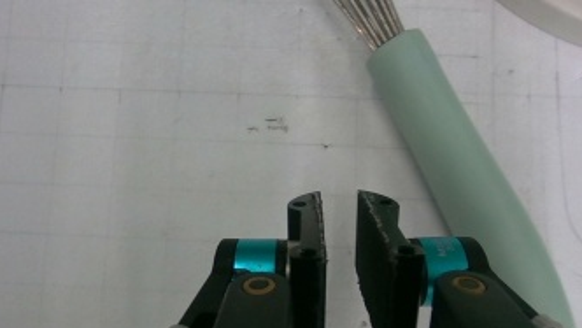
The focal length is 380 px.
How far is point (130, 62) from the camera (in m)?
0.153
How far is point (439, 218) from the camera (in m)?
0.147
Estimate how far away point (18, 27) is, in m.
0.155
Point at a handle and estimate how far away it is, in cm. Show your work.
Location: (454, 149)
Opposite edges: (440, 217), (505, 179)
Apparent size = √((505 − 440)² + (217 − 179)²) = 75 px
Real size ≈ 2.7 cm
Depth = focal length × real size ÷ apparent size = 380 × 2.7 ÷ 75 = 13.7 cm
